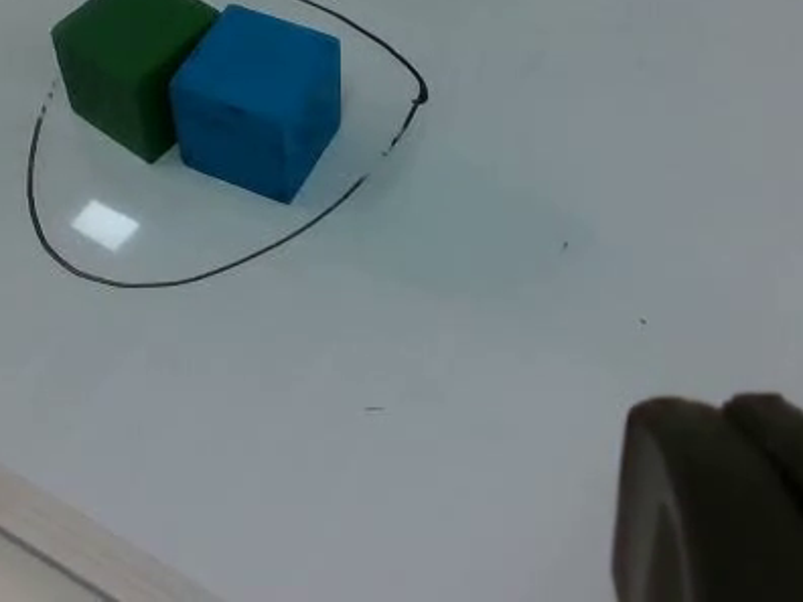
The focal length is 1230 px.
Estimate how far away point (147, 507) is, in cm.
40.6
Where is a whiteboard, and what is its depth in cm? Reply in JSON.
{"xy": [629, 201], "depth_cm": 48.1}
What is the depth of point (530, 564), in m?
0.388
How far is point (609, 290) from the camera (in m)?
0.455
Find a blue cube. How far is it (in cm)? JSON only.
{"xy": [258, 86], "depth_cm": 46.2}
